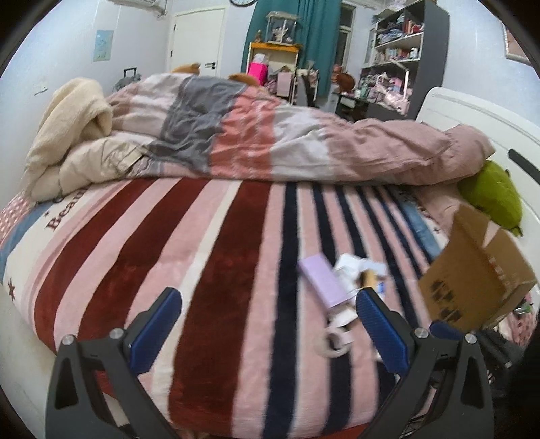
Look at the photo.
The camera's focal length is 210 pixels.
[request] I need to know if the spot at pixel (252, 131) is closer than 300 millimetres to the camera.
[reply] No
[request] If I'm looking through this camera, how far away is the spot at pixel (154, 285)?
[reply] 245 millimetres
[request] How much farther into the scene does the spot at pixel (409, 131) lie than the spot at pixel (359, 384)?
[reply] 315 millimetres
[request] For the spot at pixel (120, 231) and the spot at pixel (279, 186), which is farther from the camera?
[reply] The spot at pixel (279, 186)
